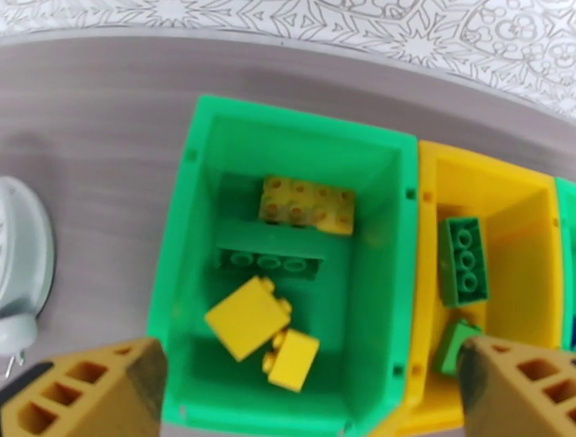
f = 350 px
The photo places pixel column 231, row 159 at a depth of 21.5 cm.
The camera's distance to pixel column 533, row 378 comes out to 6.6 cm.
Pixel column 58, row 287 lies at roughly 20.3 cm from the camera.
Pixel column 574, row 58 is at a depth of 24.6 cm.
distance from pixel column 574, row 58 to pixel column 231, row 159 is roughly 37.8 cm
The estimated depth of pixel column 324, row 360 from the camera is 21.8 cm.
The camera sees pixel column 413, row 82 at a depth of 28.6 cm.
